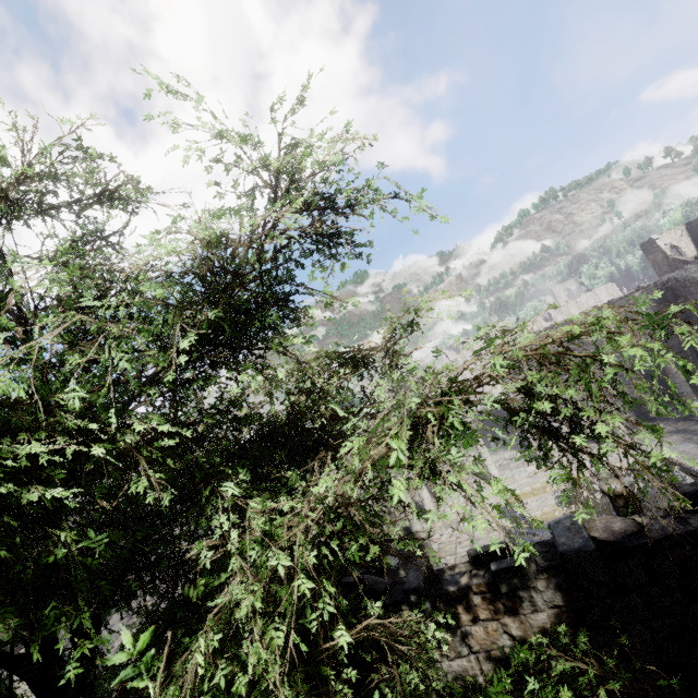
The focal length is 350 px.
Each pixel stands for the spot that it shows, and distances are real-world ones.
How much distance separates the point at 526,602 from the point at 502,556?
0.64 meters

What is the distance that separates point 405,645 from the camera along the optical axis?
4.50 meters

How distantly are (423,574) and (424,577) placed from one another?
0.07 meters

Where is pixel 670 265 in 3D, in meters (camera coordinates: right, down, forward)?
(33.94, -8.82, 36.88)

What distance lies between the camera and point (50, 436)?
8.23 feet

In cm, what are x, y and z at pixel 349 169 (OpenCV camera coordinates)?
(1, -175, 340)

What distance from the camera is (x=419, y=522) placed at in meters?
15.4

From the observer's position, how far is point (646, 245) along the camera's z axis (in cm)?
3841

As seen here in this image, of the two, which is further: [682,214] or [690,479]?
[682,214]

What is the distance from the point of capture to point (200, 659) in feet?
7.32

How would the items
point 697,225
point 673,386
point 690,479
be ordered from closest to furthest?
point 673,386, point 690,479, point 697,225

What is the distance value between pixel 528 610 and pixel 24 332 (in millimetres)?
7341

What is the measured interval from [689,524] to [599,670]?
225 cm

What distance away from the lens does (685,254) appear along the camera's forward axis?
127 ft

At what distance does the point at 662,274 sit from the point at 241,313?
164ft

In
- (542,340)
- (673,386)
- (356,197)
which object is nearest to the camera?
(673,386)

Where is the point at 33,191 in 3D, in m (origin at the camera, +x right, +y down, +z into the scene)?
(-3.22, -1.61, 3.56)

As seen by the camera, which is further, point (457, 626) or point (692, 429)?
point (692, 429)

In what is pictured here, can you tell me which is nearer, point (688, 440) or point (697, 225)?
point (688, 440)

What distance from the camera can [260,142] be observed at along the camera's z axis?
9.64 feet

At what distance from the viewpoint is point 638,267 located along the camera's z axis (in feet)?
233

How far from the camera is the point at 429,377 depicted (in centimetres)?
432

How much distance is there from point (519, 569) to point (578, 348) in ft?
68.6
